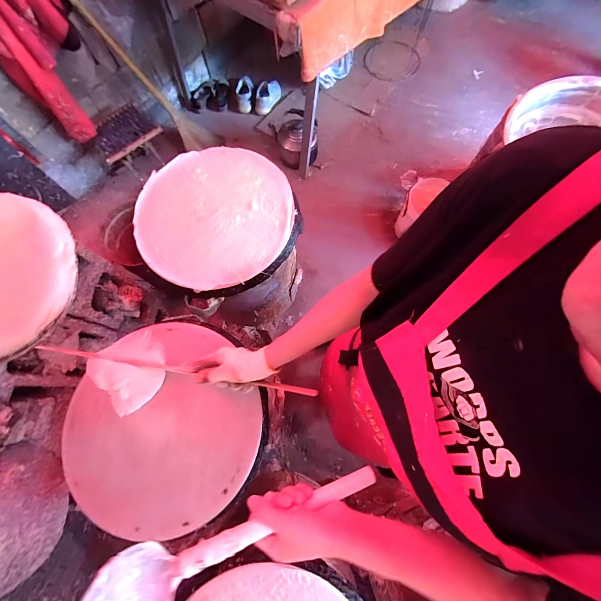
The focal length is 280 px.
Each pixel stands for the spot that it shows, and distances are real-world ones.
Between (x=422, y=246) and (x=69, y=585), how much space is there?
1.545 m

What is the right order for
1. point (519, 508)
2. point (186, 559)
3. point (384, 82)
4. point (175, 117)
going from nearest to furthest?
point (519, 508) < point (186, 559) < point (175, 117) < point (384, 82)

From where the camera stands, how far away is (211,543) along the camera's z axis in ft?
1.018

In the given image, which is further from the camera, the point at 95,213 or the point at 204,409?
the point at 95,213

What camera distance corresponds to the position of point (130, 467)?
20.97 inches

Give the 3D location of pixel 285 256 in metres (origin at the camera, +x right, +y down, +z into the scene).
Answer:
(-0.035, -0.103, 0.663)

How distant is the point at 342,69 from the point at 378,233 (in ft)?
4.113

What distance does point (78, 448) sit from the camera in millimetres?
527

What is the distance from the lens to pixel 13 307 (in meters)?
0.618

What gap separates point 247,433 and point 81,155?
186.6 centimetres

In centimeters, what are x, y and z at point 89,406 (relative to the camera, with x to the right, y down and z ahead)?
(-41.0, 20.7, 54.6)

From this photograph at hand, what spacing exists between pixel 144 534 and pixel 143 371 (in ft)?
0.917

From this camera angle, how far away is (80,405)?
1.798 ft

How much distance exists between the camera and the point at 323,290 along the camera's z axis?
154.1 cm

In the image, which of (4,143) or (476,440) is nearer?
(476,440)

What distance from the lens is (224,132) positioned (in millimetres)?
1785

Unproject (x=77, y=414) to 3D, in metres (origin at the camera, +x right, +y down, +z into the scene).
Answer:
(-0.430, 0.220, 0.542)

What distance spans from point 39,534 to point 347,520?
867 millimetres

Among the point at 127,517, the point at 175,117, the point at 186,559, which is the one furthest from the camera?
the point at 175,117

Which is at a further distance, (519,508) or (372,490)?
(372,490)

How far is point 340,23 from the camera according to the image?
1080mm

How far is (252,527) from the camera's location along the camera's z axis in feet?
1.061

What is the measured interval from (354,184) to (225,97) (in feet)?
3.436
